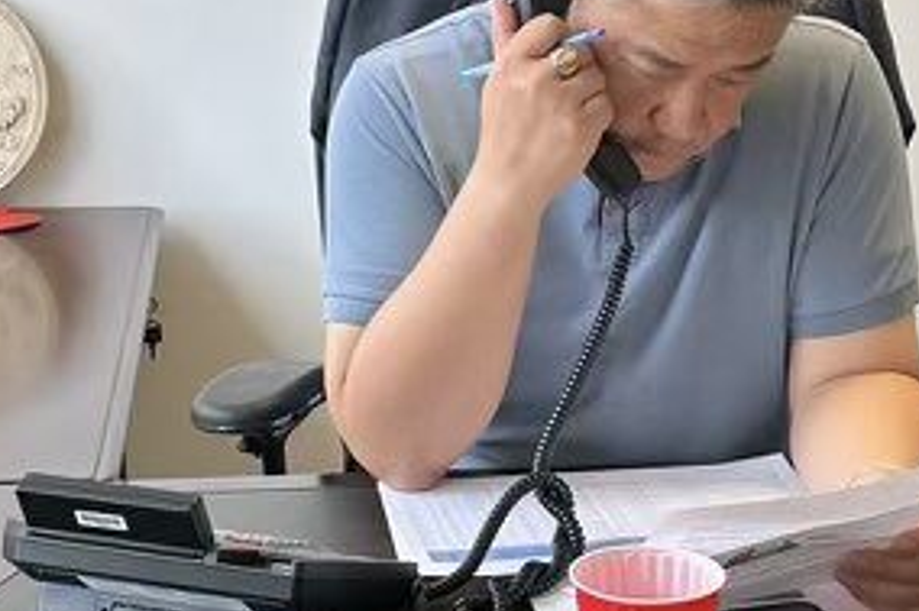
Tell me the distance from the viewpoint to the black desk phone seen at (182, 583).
around 1.99 m
